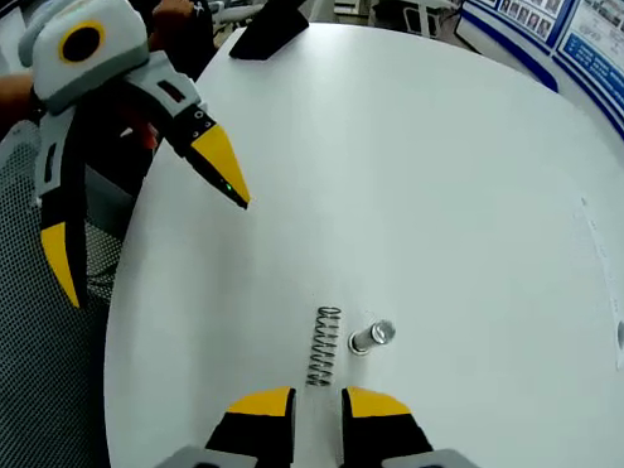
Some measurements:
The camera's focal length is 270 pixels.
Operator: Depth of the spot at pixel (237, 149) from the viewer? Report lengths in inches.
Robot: 9.7 in
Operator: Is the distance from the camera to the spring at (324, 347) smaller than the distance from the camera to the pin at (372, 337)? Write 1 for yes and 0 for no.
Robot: 0
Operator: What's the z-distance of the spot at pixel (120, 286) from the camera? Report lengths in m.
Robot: 0.179 m
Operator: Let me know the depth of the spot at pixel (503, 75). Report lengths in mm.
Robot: 426 mm
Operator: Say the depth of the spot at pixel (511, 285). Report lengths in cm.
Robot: 18.2 cm
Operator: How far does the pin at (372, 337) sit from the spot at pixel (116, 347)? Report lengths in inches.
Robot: 7.6 in
